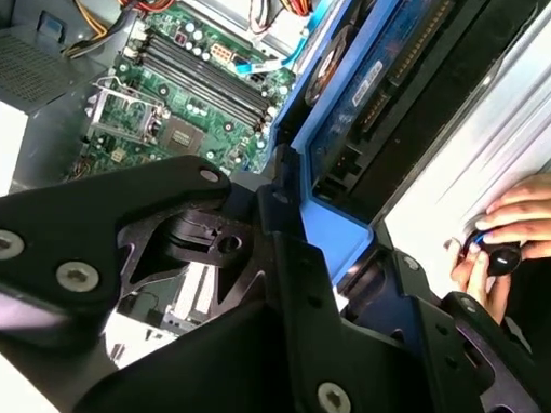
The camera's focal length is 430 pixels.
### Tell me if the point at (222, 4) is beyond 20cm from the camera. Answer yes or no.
yes

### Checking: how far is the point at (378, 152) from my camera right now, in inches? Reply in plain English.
The distance between the lens and the point at (378, 152) is 5.2in.

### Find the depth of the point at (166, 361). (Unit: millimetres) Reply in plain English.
Along the camera's viewing axis, the point at (166, 361) is 66mm out.

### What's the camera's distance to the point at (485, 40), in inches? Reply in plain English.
Looking through the camera, the point at (485, 40) is about 4.4in away.

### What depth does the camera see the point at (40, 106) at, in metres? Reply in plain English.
The depth of the point at (40, 106) is 0.339m.

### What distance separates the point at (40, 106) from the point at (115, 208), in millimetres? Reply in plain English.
The distance from the point at (40, 106) to the point at (115, 208) is 305mm.

